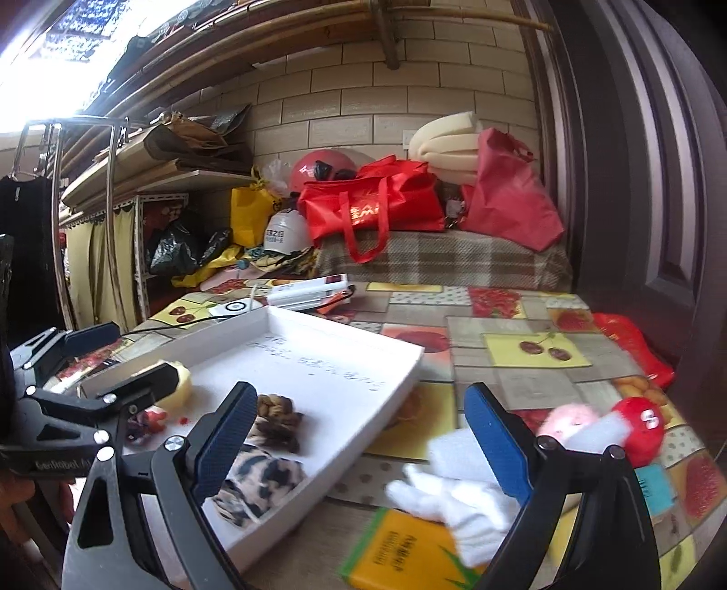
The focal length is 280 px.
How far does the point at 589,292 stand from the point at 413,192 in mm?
586

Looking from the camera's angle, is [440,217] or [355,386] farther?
[440,217]

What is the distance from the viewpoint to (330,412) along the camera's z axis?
0.249 m

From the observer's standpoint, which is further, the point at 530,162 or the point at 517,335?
the point at 530,162

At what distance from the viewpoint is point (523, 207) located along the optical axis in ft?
1.962

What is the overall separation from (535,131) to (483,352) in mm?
1034

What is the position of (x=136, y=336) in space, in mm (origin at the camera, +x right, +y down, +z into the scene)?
(-386, 51, 368)

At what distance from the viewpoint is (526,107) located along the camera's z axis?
77.0 centimetres

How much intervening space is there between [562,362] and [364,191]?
0.644 meters

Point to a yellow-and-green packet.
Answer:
(400, 548)

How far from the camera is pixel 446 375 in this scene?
0.312 metres

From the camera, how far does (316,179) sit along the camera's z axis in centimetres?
83.2

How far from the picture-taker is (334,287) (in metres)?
0.489

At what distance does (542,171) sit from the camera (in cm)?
77.0

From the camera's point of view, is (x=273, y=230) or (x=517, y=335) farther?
(x=273, y=230)

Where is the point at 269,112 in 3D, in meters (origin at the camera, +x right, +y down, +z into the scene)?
(-0.417, -0.889, 1.002)

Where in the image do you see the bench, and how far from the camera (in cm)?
[523, 372], 30.2 cm

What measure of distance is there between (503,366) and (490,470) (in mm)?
190

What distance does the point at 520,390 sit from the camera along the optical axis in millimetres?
269
